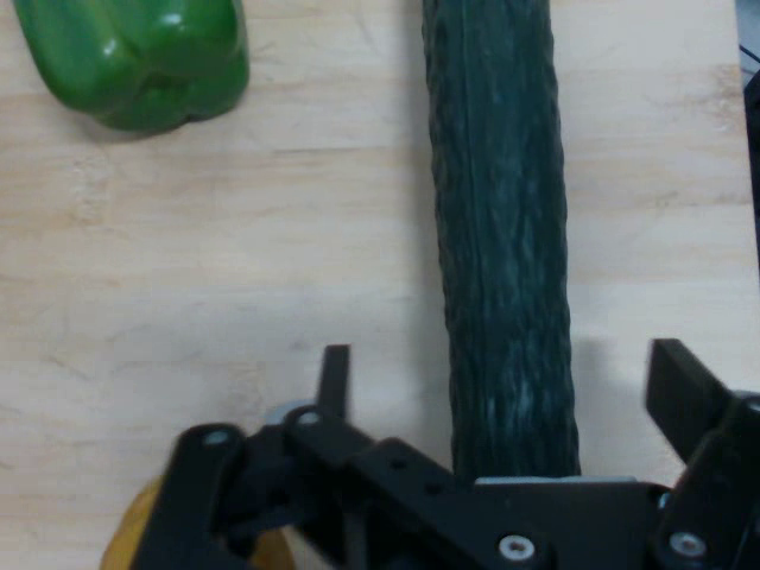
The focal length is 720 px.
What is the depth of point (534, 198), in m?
0.188
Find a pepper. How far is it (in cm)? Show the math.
Pixel: (138, 64)
Endpoints: (37, 65), (247, 65)
Apparent size = 247 - 37 = 210 px
True size ≈ 5.9 cm
Depth = focal length * true size / apparent size = 720 * 5.9 / 210 = 20.2 cm
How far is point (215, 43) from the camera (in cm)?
20.7
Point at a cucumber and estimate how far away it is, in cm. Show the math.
Pixel: (489, 48)
Endpoints: (438, 242), (564, 233)
Apparent size = sqrt((564 - 438)^2 + (242 - 233)^2) = 126 px
True size ≈ 3.3 cm
Depth = focal length * true size / apparent size = 720 * 3.3 / 126 = 18.9 cm
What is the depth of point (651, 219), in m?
0.217
